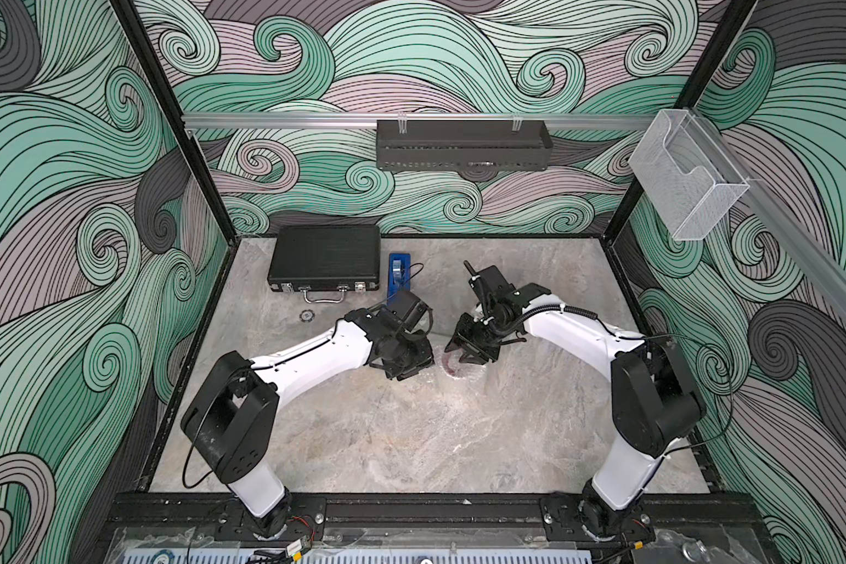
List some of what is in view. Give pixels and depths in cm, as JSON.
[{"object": "black front base rail", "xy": [138, 517], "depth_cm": 76.3}, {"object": "white slotted cable duct", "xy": [308, 563], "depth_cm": 71.1}, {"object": "black carrying case", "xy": [299, 261], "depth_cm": 110.1}]
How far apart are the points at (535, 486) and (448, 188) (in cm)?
75.8
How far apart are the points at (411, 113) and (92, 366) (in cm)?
84.4
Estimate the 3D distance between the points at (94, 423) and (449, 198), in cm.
97.4
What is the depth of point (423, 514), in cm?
76.4
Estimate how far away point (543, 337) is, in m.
0.624
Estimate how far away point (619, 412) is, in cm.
50.2
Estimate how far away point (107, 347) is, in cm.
76.9
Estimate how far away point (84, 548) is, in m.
0.702
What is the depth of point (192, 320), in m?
1.063
